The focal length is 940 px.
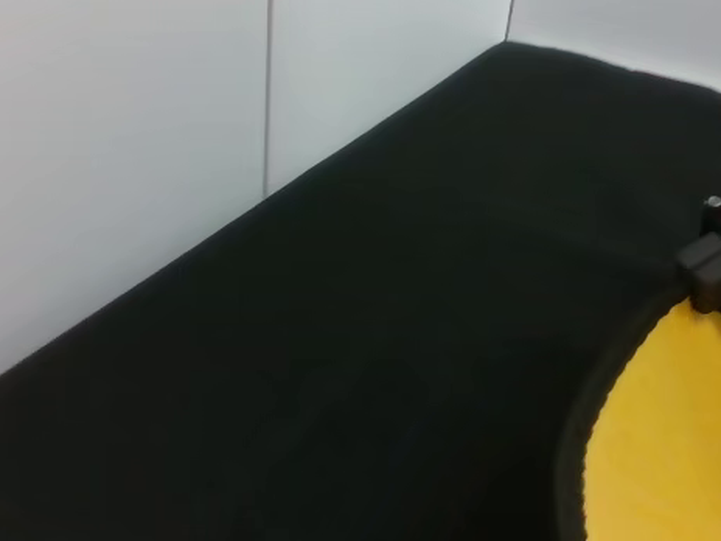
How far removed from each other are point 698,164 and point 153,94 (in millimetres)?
423

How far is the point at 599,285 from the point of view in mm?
535

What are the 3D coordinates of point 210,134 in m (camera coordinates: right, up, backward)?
(-0.082, 0.075, -0.520)

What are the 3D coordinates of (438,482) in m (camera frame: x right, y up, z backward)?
(0.032, -0.087, -0.386)

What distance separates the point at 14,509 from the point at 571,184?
427 millimetres

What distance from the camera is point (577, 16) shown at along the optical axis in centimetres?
83.4

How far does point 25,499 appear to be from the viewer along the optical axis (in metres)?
0.359

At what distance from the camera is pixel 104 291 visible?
19.07 inches

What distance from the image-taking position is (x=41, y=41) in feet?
1.297

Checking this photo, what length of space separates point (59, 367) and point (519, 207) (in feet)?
1.017

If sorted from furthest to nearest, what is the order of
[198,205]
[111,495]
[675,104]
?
[675,104], [198,205], [111,495]

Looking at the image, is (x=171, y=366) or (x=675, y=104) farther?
(x=675, y=104)

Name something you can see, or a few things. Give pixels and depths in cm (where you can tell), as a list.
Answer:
- tablecloth (358, 364): 44.8 cm
- towel (700, 502)
- white wall (92, 98): 43.3 cm

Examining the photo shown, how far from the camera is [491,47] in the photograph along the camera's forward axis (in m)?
0.850

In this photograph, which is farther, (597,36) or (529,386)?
(597,36)

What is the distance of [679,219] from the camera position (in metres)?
0.621

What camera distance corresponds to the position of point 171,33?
0.464m

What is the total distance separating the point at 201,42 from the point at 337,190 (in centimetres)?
15.1
